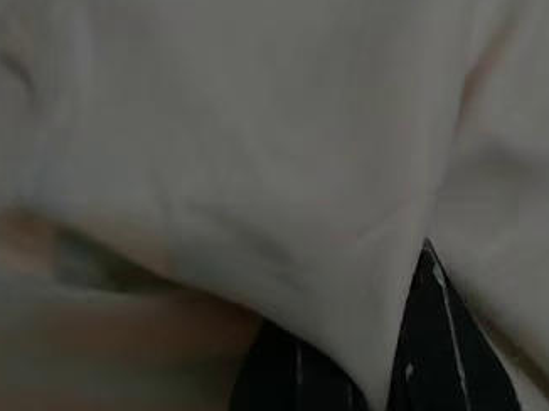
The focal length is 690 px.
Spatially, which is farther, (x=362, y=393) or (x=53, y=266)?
(x=53, y=266)

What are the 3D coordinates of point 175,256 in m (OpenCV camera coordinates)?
(-0.012, 0.006, 0.086)

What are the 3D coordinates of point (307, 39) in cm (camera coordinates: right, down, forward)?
(0.5, -2.7, 11.1)

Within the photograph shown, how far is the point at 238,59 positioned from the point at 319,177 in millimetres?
30

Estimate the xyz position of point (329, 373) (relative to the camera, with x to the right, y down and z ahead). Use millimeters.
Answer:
(6, 17, 71)

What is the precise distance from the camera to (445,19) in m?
0.109

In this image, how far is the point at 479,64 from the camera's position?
0.111m

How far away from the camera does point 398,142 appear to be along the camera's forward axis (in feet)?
0.313

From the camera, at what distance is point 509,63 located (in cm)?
11.3

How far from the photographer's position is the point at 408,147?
9.5 centimetres

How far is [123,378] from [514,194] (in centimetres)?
6.4

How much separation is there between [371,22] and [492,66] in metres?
0.022

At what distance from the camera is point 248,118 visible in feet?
0.327

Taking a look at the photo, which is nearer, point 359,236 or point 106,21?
point 359,236

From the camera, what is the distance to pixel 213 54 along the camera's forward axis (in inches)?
4.32

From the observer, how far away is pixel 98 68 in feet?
0.371

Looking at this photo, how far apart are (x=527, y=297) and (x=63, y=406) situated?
66 mm

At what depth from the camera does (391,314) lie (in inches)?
2.90

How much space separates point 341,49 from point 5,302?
0.062 metres

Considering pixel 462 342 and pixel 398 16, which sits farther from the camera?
pixel 398 16
